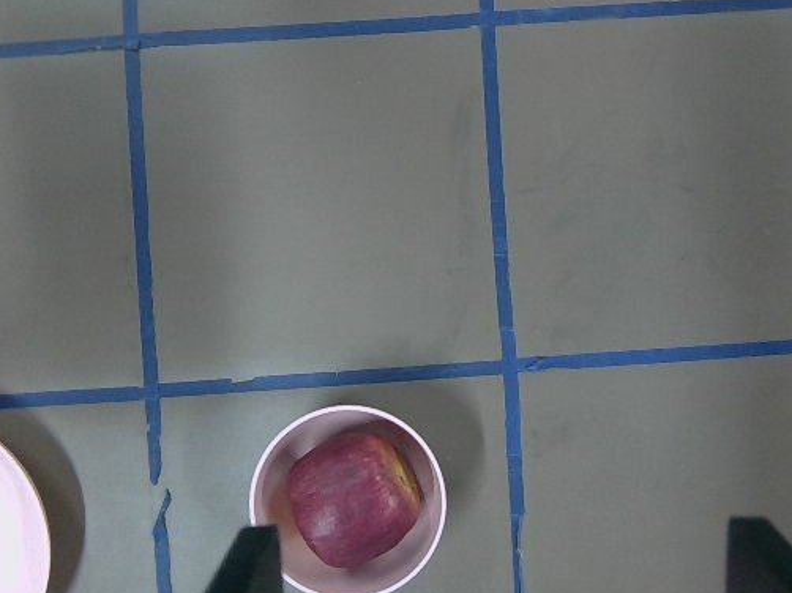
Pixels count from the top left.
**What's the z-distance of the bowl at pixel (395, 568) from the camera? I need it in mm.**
approx. 467 mm

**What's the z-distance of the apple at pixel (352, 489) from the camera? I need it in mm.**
approx. 455 mm

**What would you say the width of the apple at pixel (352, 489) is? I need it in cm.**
approx. 7.7 cm

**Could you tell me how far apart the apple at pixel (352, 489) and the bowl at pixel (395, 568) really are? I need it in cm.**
approx. 6.1 cm

